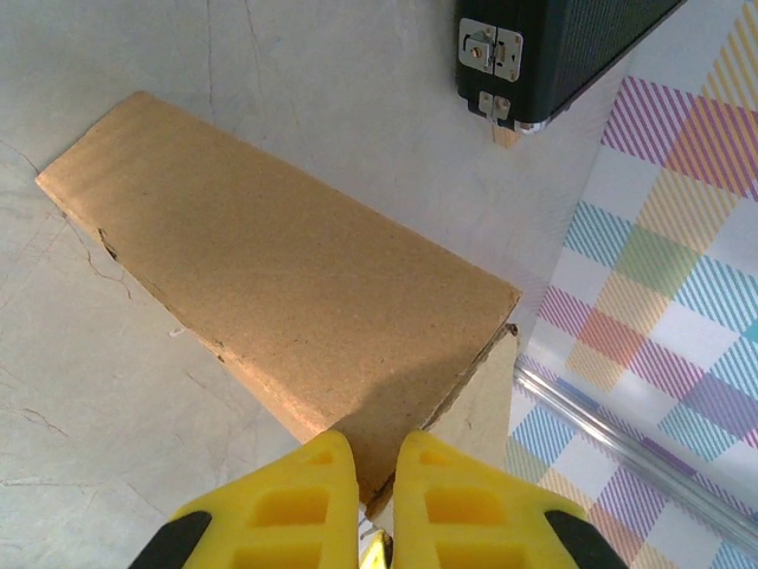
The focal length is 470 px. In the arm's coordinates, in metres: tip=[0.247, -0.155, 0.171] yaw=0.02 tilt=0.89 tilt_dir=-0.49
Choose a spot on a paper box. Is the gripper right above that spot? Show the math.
Paper box: at (272, 273)
Where the gripper would land: (280, 374)
Error right in the image: about 0.014 m
Error up in the image: about 0.009 m
Image right, in the arm's axes = (cos(yaw), sin(yaw)) = (cos(0.02), sin(0.02)) = (1.000, 0.020)
Image up, in the arm's axes = (-sin(yaw), cos(yaw)) = (-0.020, 1.000)
Move = error right * image right + error up * image up = 0.014 * (1.000, 0.020) + 0.009 * (-0.020, 1.000) = (0.014, 0.009) m
Target = tip + move = (0.247, -0.155) + (0.014, 0.009) = (0.261, -0.146) m
Distance to move = sqrt(0.014^2 + 0.009^2) = 0.017 m
Lined up (within 0.02 m)? 0.017 < 0.02, so yes
